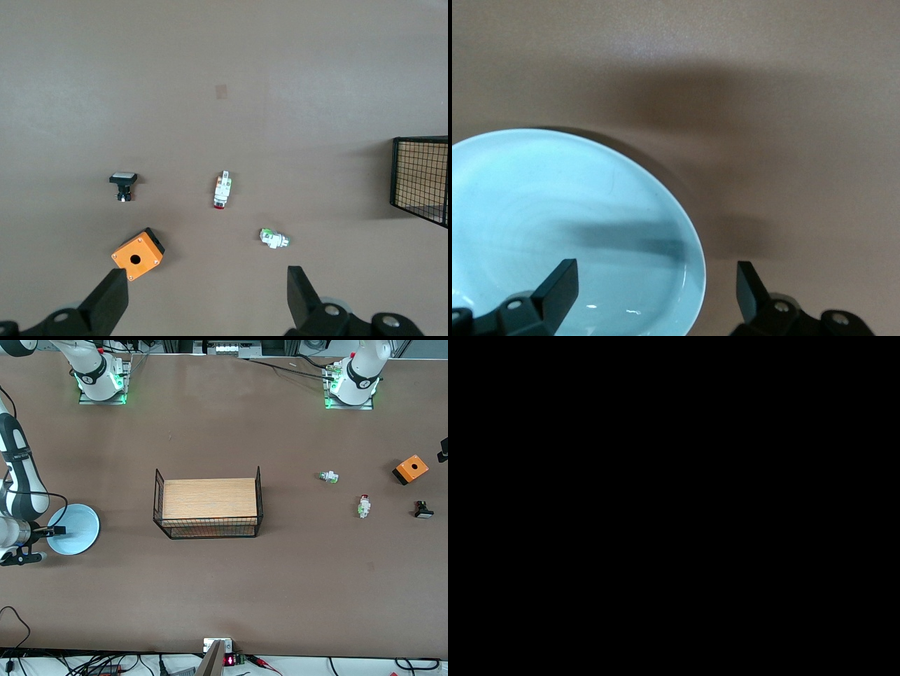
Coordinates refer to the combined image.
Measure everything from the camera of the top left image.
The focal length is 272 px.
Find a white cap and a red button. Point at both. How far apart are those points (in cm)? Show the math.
White cap: at (123, 185), depth ≈ 57.5 cm
Red button: at (221, 190), depth ≈ 57.9 cm
Offset across the image ≈ 21.1 cm
Depth offset = 57.9 − 57.5 = 0.4 cm
Distance = √(offset across the image² + depth offset²) = √(21.1² + 0.4²) = 21.1 cm
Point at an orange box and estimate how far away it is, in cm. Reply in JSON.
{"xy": [136, 256], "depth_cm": 56.9}
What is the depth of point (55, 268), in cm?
63.0
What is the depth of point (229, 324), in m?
0.666
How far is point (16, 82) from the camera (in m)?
0.566
